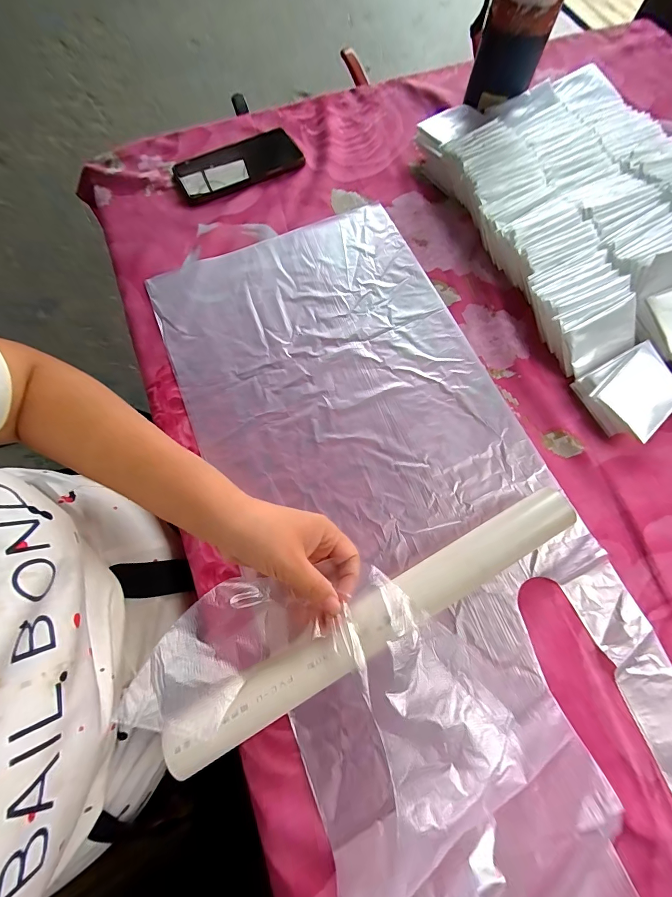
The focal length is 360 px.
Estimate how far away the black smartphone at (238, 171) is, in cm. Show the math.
Edge pixels: (177, 188), (296, 145)
Real size across the line of sight ~ 16.6 cm
Size in the image = sqrt((296 - 177)**2 + (188 - 145)**2) = 127 px
Distance = focal length * real size / size in the image = 360 * 16.6 / 127 = 47.1 cm
